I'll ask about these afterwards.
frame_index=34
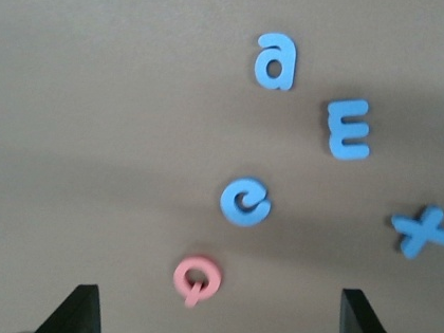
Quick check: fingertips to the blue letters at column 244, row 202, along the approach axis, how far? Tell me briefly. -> 112 millimetres along the approach axis.
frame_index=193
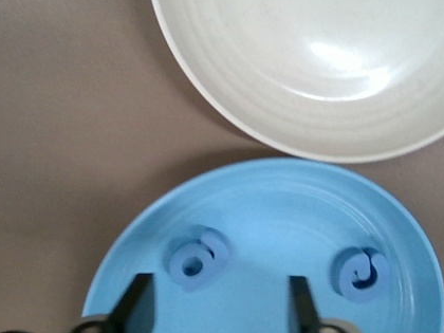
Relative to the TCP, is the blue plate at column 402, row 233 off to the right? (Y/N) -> Y
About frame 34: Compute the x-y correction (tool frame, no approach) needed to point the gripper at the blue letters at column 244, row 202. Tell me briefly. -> Approximately 9 millimetres right and 19 millimetres up.
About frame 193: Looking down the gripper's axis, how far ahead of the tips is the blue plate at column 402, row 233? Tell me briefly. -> Looks like 61 millimetres.
